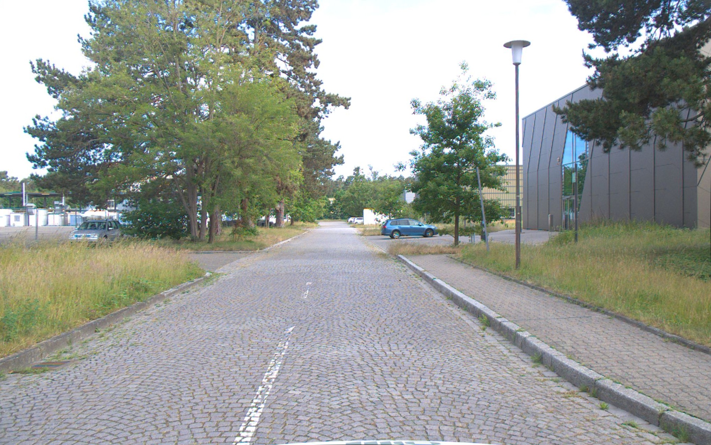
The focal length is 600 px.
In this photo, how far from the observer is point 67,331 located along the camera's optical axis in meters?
8.49

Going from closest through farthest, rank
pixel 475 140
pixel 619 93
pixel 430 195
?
pixel 619 93
pixel 430 195
pixel 475 140

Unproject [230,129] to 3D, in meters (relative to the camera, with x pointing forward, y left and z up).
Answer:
(28.61, 6.27, 4.09)

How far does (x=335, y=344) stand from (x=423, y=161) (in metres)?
17.5

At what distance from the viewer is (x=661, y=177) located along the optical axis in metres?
32.2

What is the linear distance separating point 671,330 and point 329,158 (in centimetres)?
5505

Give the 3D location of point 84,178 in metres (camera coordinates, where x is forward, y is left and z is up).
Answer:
(35.06, 16.21, 2.27)

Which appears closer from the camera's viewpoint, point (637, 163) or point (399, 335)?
point (399, 335)

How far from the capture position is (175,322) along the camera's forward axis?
934 cm

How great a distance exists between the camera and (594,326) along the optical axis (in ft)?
26.1

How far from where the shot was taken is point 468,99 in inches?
1041

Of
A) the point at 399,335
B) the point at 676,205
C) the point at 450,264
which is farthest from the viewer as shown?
the point at 676,205

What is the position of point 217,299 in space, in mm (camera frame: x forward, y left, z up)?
(11956, 2864, -1542)

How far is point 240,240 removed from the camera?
35.8 meters

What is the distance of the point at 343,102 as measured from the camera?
41669 millimetres

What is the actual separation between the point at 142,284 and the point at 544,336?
827 centimetres

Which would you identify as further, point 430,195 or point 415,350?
point 430,195

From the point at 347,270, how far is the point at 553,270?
22.3 ft

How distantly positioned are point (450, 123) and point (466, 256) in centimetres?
772

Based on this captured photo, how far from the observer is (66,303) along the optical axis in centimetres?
938

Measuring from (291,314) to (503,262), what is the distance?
7.84 m

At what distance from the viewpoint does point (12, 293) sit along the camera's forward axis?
9.46 meters

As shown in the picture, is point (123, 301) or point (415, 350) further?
point (123, 301)
